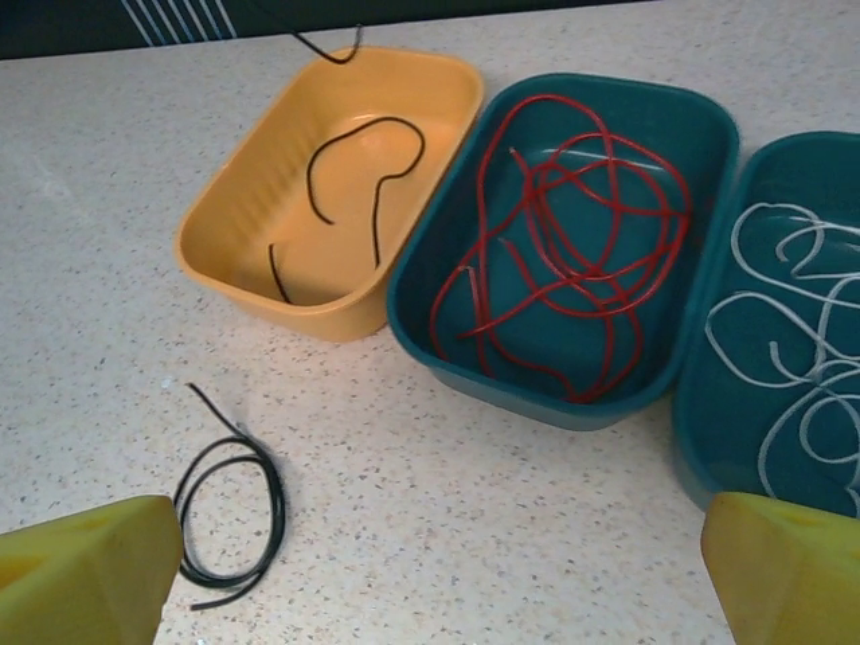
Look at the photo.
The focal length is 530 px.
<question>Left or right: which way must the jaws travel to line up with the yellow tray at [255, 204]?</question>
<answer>Left</answer>
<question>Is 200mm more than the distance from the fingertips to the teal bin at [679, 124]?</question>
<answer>Nope</answer>
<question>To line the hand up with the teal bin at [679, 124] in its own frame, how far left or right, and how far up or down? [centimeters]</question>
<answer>Right by 16.8cm, up by 3.9cm</answer>
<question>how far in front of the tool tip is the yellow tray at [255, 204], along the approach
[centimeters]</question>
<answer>34.7cm</answer>
